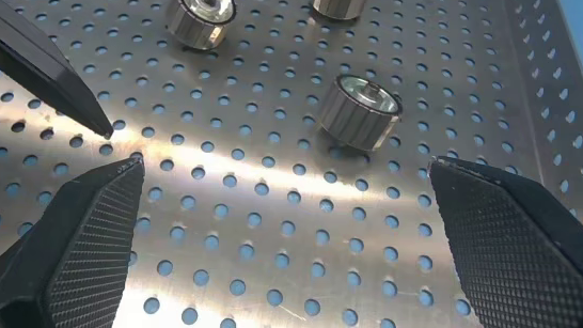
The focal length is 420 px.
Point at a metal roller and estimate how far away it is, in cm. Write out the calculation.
Position in the image: (359, 111)
Edge pixels: (325, 96), (391, 129)
Size in pixels = √((391 − 325)² + (129 − 96)²) = 74 px
True size ≈ 3.6 cm
Distance = focal length × true size ÷ size in pixels = 420 × 3.6 ÷ 74 = 20.4 cm
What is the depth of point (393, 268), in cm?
18.7
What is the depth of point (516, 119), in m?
0.249
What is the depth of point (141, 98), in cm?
23.0
